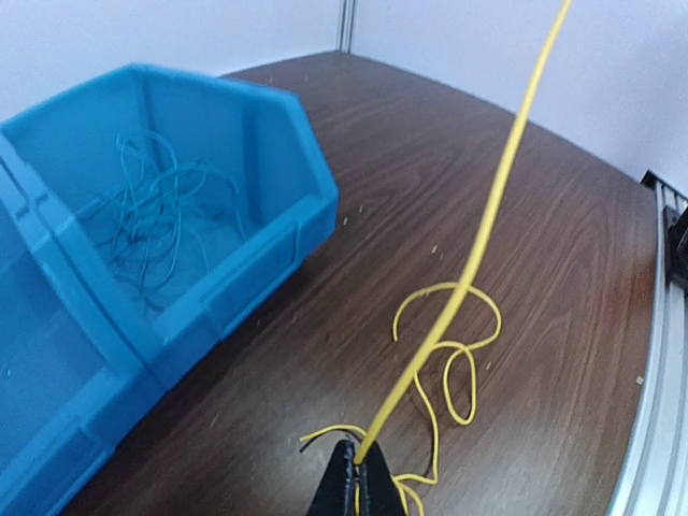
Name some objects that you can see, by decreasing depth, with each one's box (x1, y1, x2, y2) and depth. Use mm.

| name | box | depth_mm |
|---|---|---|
| blue plastic bin | [0, 66, 339, 514] | 281 |
| blue string | [82, 130, 246, 313] | 280 |

